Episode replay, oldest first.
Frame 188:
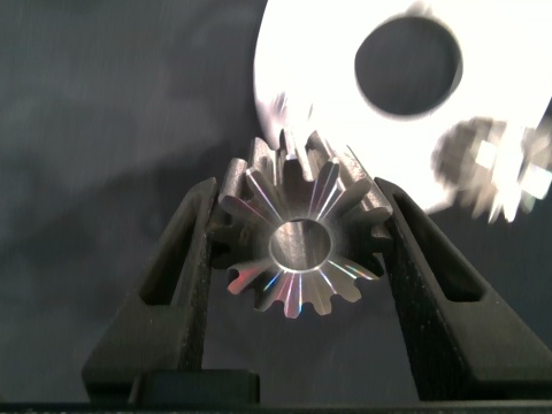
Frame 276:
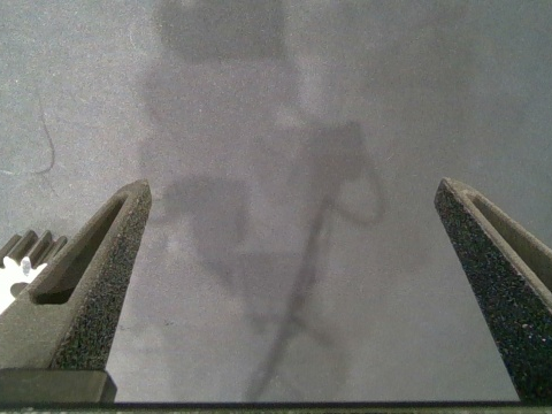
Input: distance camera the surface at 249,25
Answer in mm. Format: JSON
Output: {"estimate_mm": 193}
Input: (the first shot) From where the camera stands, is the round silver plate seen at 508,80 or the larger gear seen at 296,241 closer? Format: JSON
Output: {"estimate": "larger gear"}
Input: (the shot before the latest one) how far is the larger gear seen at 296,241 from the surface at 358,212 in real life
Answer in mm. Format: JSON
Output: {"estimate_mm": 19}
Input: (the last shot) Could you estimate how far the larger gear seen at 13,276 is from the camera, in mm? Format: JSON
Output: {"estimate_mm": 206}
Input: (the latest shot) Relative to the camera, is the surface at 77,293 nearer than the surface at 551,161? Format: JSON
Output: {"estimate": true}
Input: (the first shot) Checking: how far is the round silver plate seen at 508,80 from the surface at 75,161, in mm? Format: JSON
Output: {"estimate_mm": 217}
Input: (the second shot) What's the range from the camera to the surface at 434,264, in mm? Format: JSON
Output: {"estimate_mm": 283}
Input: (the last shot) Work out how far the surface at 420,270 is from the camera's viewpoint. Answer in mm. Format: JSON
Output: {"estimate_mm": 283}
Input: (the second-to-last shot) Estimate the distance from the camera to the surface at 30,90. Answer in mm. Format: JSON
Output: {"estimate_mm": 176}
